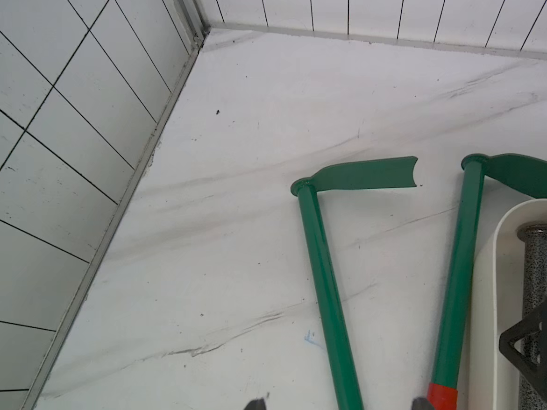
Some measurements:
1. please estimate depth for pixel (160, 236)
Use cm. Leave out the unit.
37.8
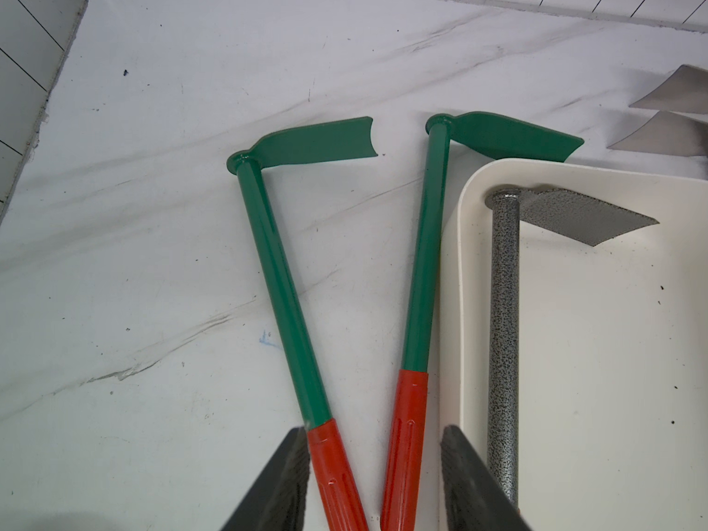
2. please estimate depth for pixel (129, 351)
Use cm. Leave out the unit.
25.8
